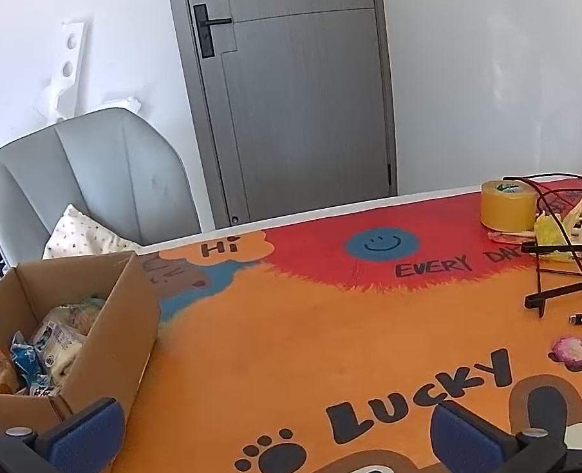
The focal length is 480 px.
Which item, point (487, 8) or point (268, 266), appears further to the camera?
point (487, 8)

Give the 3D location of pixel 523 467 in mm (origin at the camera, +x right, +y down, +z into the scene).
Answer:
(42, 40, 72)

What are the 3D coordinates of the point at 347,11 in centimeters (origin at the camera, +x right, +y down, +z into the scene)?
(24.4, -95.9, 187.8)

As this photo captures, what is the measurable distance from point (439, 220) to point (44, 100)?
5.694 ft

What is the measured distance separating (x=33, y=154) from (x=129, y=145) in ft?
0.74

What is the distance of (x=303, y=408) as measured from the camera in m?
0.37

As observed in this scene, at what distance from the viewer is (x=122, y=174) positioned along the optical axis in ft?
3.49

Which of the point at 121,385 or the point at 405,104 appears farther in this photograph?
the point at 405,104

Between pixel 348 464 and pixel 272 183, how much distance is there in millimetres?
1878

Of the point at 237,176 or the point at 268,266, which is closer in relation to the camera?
the point at 268,266

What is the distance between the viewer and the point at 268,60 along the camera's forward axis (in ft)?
6.29

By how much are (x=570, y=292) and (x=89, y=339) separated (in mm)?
462

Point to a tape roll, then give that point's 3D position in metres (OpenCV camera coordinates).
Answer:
[508,203], at (0.279, -0.048, 0.576)

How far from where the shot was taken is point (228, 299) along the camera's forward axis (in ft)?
1.75

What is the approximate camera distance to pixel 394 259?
22.21 inches

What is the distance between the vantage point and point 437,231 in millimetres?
616

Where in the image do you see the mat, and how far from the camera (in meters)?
(325, 351), 0.433 meters

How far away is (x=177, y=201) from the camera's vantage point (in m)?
1.08

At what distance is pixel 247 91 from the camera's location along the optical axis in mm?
1955
